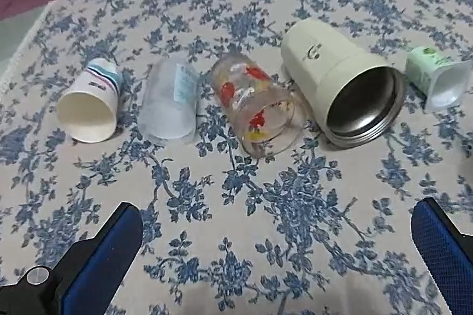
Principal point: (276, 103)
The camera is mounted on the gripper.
- Give three numbers, x, y, z, in m: the position of the cream steel tumbler relative to the camera, with axes x right, y forward, z up.
= (0.053, 0.274, 0.022)
